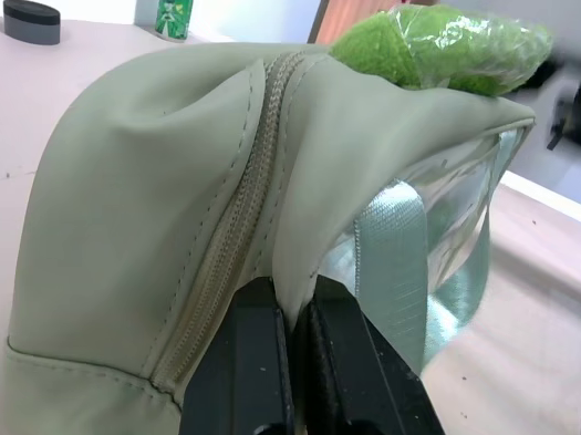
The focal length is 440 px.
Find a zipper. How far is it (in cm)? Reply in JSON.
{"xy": [215, 287], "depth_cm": 10.5}
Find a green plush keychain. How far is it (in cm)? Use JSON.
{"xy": [418, 47], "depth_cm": 11.0}
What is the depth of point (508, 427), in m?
0.247
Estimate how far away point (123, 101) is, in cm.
10.3
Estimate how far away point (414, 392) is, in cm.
6.4
